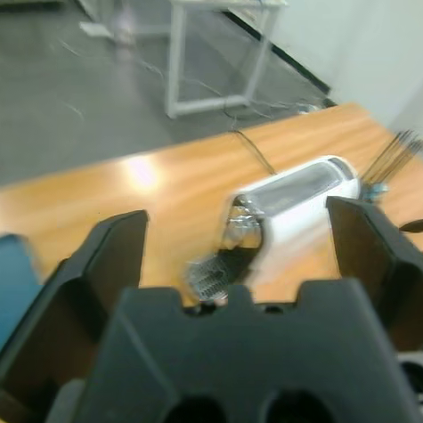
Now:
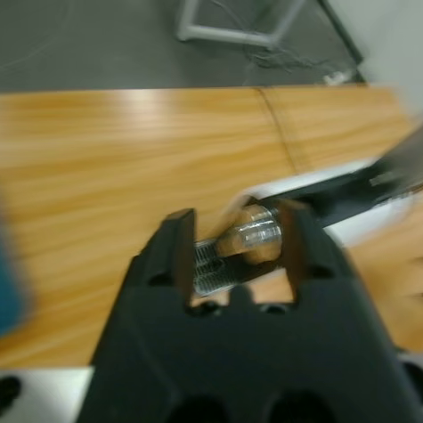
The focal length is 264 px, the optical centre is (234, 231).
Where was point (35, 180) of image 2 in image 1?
[68, 237]
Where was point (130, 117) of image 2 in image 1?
[135, 176]
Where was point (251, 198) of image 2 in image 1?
[234, 200]
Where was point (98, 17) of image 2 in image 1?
[99, 116]
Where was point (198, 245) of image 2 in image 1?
[207, 260]
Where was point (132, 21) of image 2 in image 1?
[127, 113]
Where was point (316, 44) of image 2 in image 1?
[286, 90]
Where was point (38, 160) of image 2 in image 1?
[68, 222]
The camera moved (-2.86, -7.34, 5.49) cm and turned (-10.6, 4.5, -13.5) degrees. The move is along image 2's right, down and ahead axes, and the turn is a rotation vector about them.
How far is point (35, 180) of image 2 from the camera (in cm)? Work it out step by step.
Match in image 1: (68, 237)
Lens distortion: small
Without the rotation = (68, 237) rotated by (10.6, -4.5, 13.5) degrees = (42, 142)
Parallax in y = 142 − 180 = -38 px
Pixels from centre = 142 − 231 = -89 px
Depth = (focal length × move down − pixels from centre × move ahead) ÷ parallax = (264 × (-7.34) − (-89) × 5.49) ÷ (-38) = (-1937.76 − (-488.61)) ÷ (-38) = -1449.15 ÷ (-38) = 38.1 cm
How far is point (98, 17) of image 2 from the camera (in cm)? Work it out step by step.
Match in image 1: (99, 116)
Lens distortion: small
Without the rotation = (99, 116) rotated by (10.6, -4.5, 13.5) degrees = (96, 8)
Parallax in y = 8 − 17 = -9 px, too small to triangulate
Depth by eye ≈ 139.4 cm
